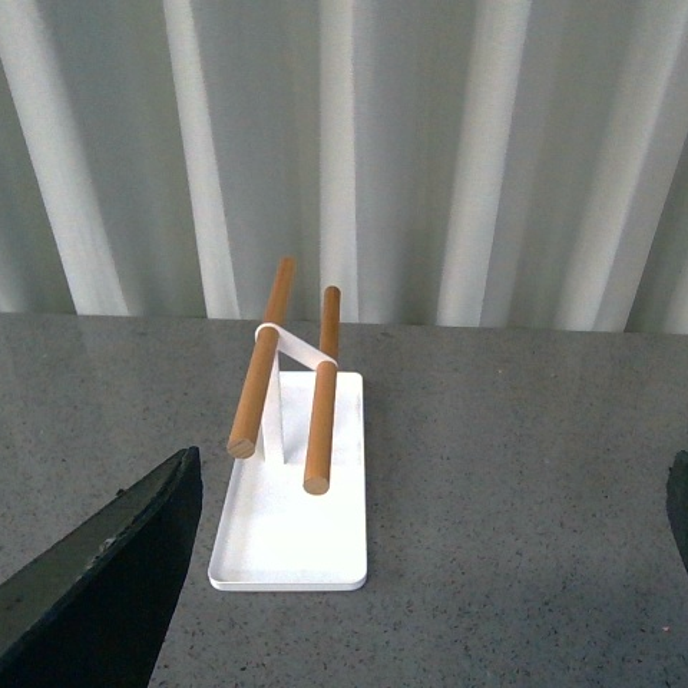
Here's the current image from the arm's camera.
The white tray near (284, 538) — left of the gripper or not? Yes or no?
Yes
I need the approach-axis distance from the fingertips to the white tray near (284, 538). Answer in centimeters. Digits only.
22
